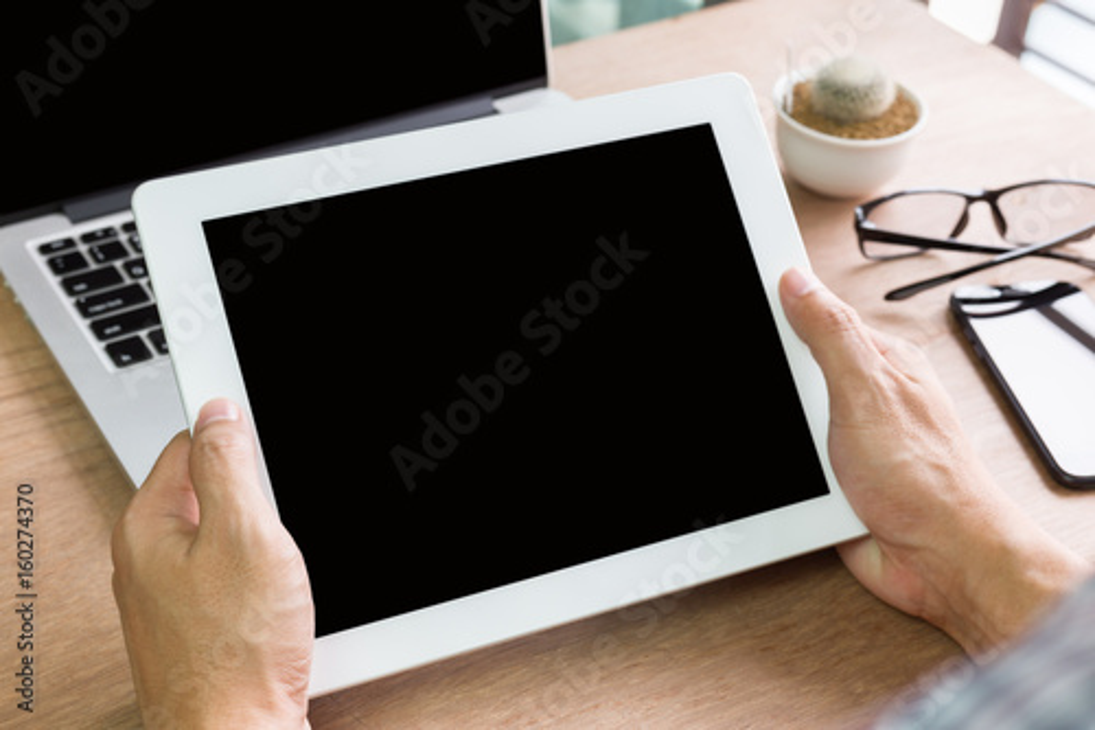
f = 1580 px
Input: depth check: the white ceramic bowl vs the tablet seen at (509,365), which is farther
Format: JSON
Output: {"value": "white ceramic bowl"}
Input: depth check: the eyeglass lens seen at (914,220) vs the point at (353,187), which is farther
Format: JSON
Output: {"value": "eyeglass lens seen at (914,220)"}
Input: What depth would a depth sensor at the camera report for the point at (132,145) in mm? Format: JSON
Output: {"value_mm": 777}
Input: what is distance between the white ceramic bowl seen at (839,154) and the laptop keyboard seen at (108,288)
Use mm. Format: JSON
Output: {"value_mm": 365}
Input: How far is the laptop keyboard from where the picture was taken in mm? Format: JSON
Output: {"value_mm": 745}
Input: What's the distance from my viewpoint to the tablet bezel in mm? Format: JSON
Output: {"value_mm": 648}
